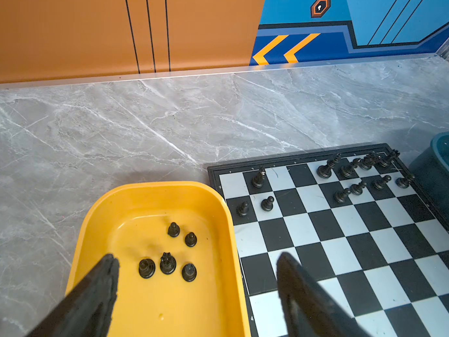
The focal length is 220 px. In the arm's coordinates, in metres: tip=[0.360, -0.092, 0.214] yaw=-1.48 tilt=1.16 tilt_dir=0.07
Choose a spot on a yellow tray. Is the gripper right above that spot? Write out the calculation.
Yellow tray: pixel (163, 306)
Spot straight below the gripper: (185, 309)
Gap right in the picture ≈ -0.025 m
Gap up in the picture ≈ 0.002 m
Picture right, in the arm's axes = (cos(yaw), sin(yaw)) = (cos(-1.48), sin(-1.48)) = (0.091, -0.996)
Picture up, in the arm's axes = (-sin(yaw), cos(yaw)) = (0.996, 0.091)
Move = gap right × picture right + gap up × picture up = -0.025 × (0.091, -0.996) + 0.002 × (0.996, 0.091) = (0.000, 0.025) m
Goal = tip + move = (0.360, -0.092) + (0.000, 0.025) = (0.360, -0.067) m
Distance to move = √(0.000² + 0.025²) = 0.025 m
Lined up (within 0.02 m)? 0.025 ≥ 0.02, so no
